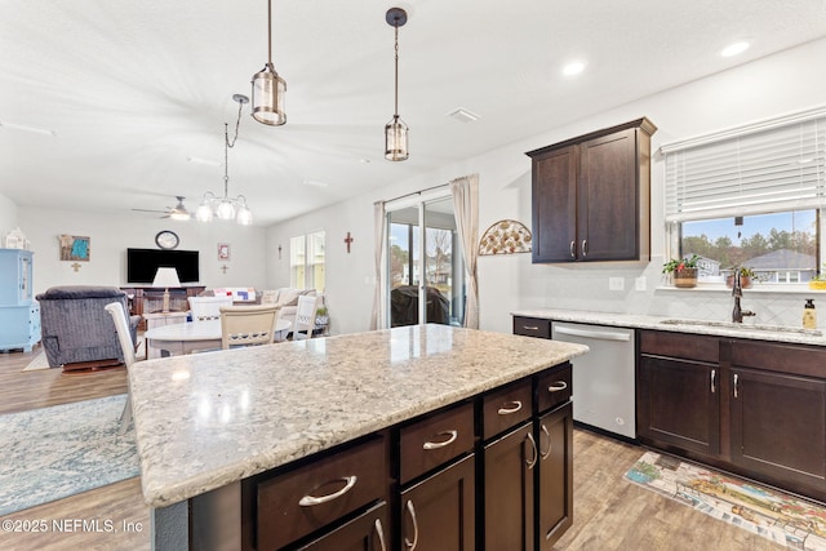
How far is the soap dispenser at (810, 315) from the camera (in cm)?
214.8
